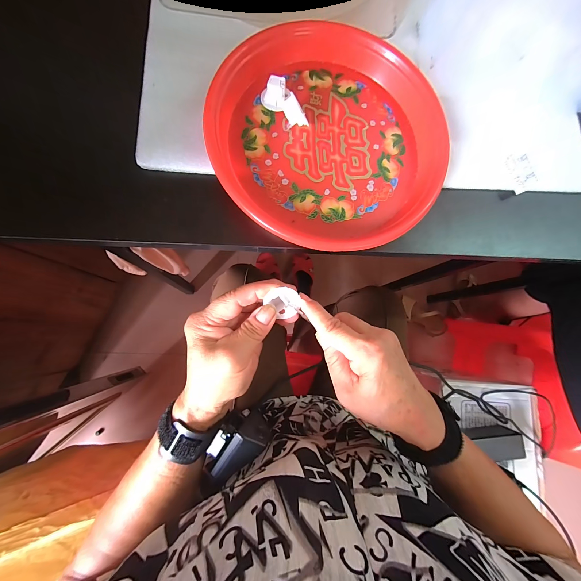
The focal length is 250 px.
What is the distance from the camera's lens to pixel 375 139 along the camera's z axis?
0.277 metres

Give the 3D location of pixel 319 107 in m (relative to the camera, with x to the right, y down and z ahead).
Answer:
(0.031, -0.200, 0.274)

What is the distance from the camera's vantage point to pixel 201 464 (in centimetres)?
24.7

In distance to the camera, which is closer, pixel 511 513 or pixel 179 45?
pixel 511 513

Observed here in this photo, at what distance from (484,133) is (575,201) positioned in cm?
14.7

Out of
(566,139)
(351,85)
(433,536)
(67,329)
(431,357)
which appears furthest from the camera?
(431,357)

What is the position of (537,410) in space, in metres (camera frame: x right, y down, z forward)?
(0.566, 0.275, 0.576)

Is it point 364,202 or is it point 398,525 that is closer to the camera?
point 398,525

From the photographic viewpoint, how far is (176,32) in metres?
0.262

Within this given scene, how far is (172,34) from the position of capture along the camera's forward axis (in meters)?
0.262

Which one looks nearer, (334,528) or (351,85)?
(334,528)

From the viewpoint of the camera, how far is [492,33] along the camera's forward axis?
0.982 ft

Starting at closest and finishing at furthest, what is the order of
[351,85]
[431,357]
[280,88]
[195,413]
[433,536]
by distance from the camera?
1. [433,536]
2. [195,413]
3. [280,88]
4. [351,85]
5. [431,357]

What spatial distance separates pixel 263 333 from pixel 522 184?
33.6cm

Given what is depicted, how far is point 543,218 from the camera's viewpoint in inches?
11.90

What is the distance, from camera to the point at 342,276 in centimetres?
129.0

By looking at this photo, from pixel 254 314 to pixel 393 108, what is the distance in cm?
27.8

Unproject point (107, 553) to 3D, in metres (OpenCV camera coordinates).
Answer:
(-0.149, 0.215, 0.206)

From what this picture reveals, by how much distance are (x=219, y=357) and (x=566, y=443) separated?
876 millimetres

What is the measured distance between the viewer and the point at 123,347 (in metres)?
0.908

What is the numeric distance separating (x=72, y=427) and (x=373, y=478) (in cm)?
85.1

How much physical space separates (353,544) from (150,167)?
1.127 feet

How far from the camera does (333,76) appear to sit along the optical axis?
28.3 cm
